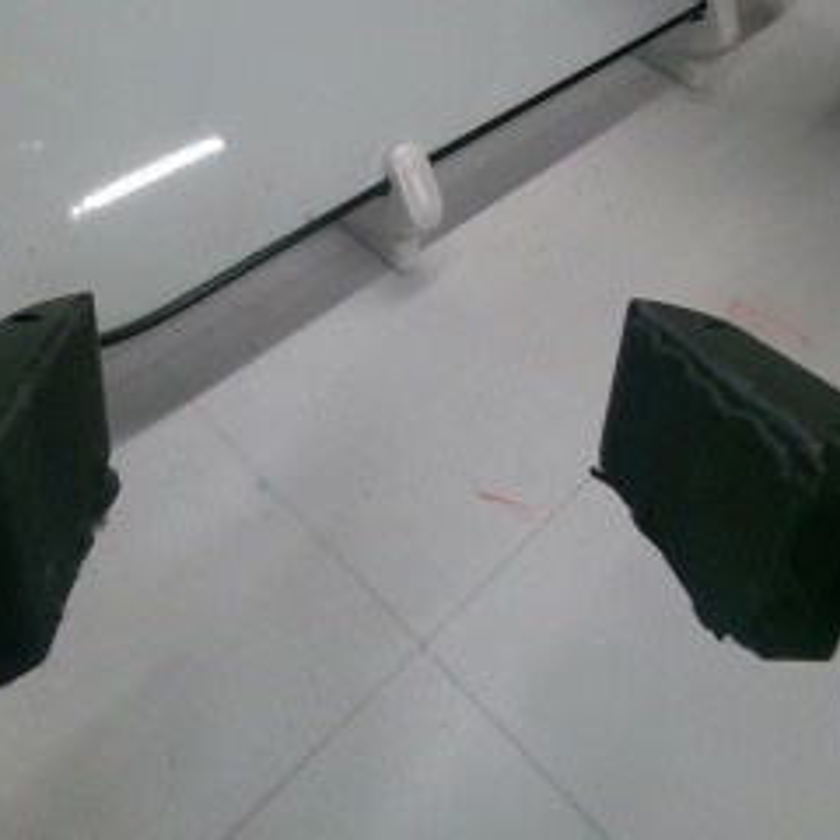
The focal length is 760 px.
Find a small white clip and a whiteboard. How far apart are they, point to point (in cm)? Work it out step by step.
Small white clip: at (390, 218), depth ≈ 20.6 cm
Whiteboard: at (96, 148), depth ≈ 15.0 cm
Offset in the image plane ≈ 6.4 cm
Depth offset = 20.6 - 15.0 = 5.6 cm
Straight-line distance = √(offset in the image plane² + depth offset²) = √(6.4² + 5.6²) = 8.5 cm
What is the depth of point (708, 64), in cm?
29.5
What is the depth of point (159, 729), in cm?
14.3
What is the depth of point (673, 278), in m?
0.23
